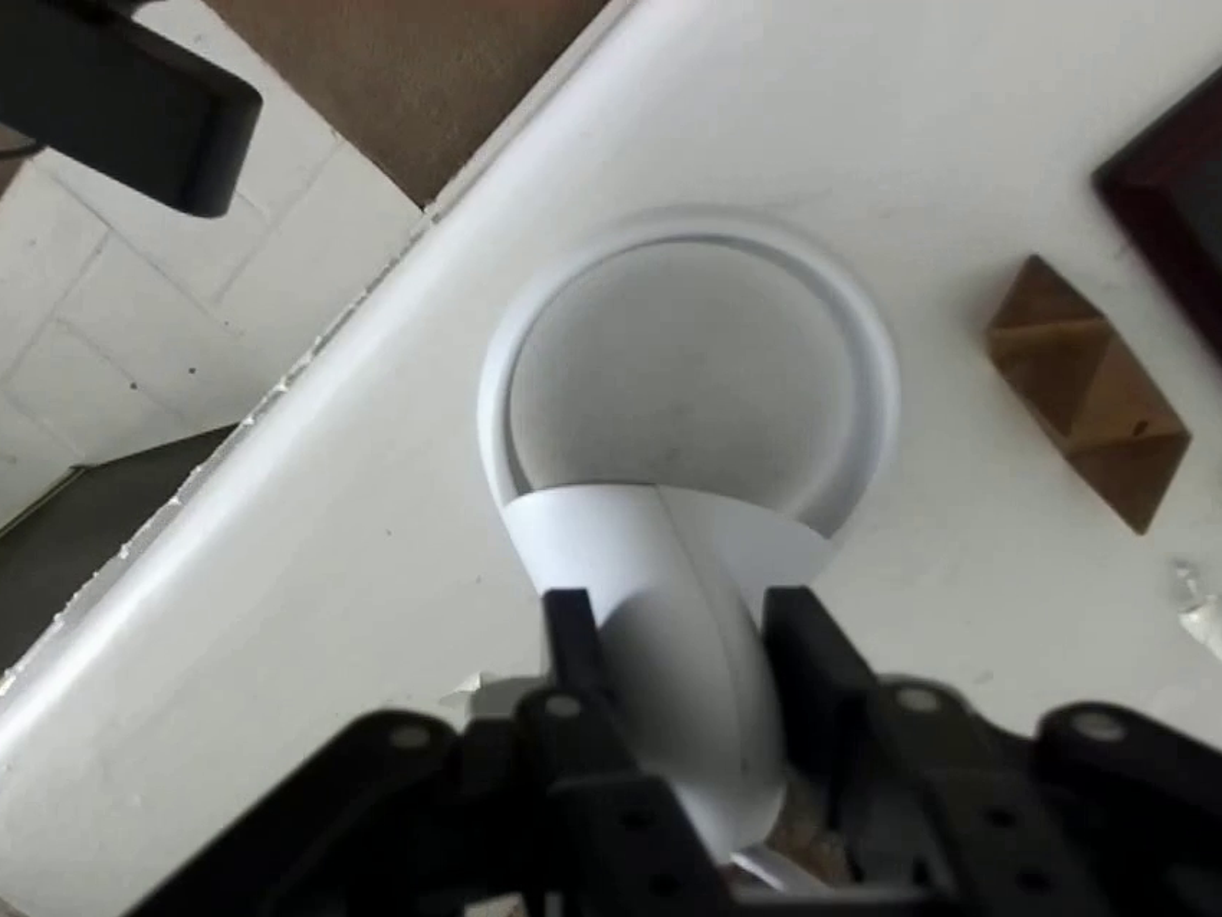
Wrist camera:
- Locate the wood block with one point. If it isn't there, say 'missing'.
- <1100, 388>
